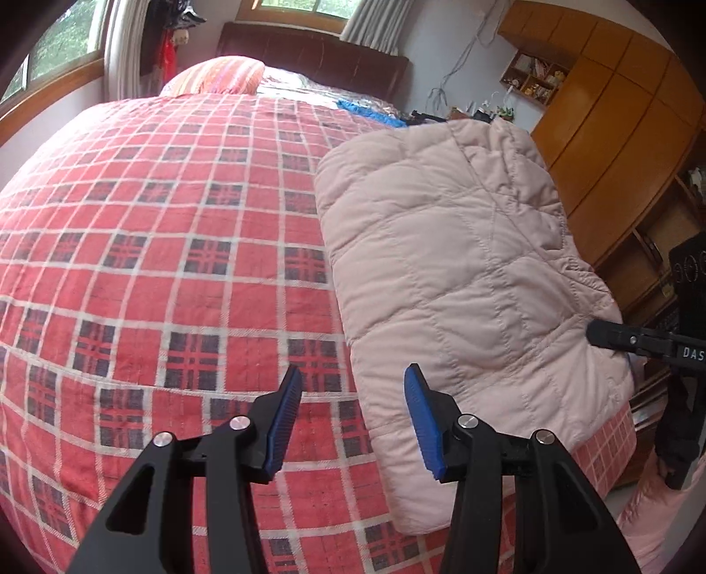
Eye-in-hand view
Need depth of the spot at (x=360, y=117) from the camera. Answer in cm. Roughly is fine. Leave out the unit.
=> 59
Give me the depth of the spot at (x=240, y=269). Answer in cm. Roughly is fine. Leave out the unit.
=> 23
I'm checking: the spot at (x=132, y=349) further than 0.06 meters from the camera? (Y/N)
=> Y.
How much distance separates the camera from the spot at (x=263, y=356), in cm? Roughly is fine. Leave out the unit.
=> 19
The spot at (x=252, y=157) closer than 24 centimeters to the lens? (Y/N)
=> N.
